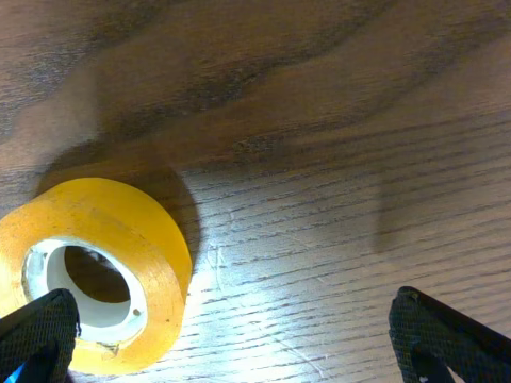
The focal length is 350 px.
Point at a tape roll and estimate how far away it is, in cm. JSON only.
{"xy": [97, 214], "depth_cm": 8.2}
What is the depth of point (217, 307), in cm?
11.4
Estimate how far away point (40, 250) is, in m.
0.090
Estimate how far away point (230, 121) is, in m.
0.094
